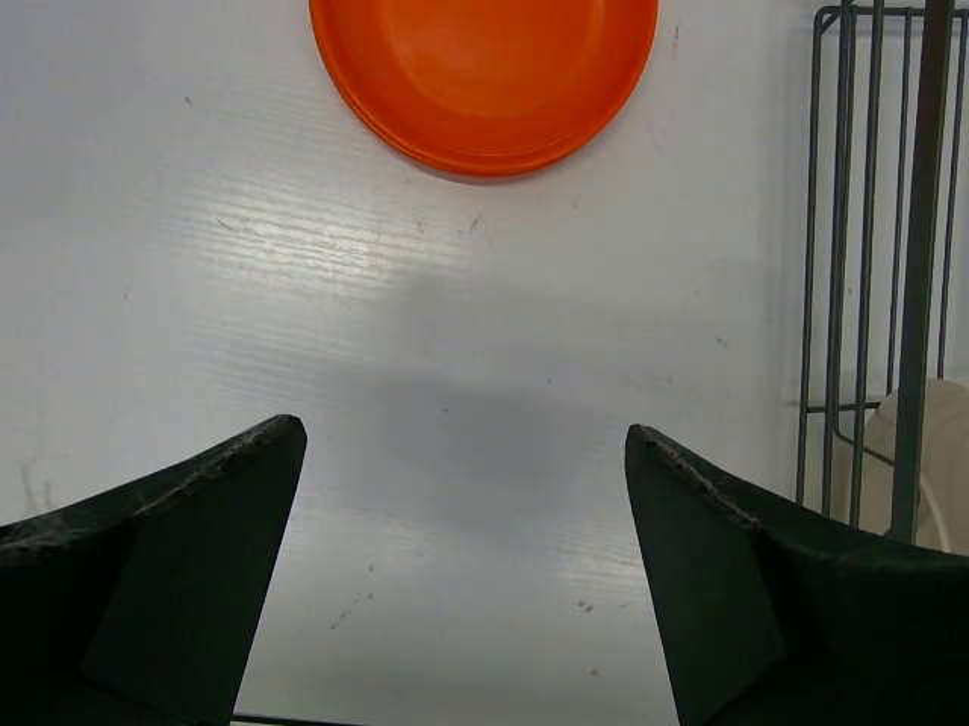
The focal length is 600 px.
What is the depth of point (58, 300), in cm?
26.9
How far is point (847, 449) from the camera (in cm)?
32.3
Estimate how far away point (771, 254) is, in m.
0.308
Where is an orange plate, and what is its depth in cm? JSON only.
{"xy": [479, 86], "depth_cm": 27.4}
